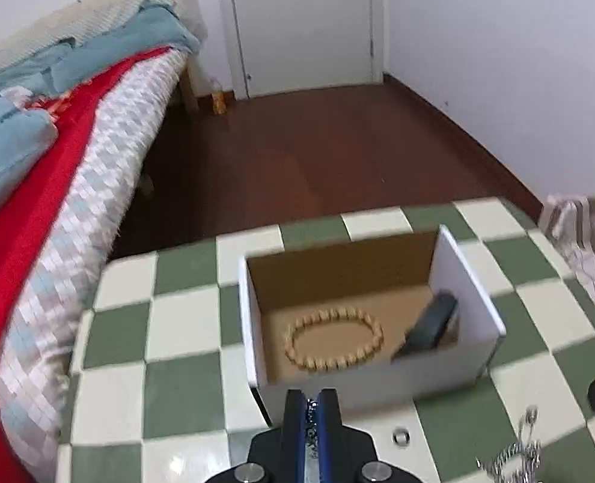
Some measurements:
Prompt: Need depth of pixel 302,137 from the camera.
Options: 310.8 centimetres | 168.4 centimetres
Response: 168.4 centimetres

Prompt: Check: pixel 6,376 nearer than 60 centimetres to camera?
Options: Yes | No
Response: Yes

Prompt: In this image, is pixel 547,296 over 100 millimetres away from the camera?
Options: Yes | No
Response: Yes

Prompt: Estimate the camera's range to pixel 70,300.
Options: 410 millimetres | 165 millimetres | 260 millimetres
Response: 410 millimetres

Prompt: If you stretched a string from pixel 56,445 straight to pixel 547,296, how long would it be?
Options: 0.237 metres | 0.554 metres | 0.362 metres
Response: 0.554 metres

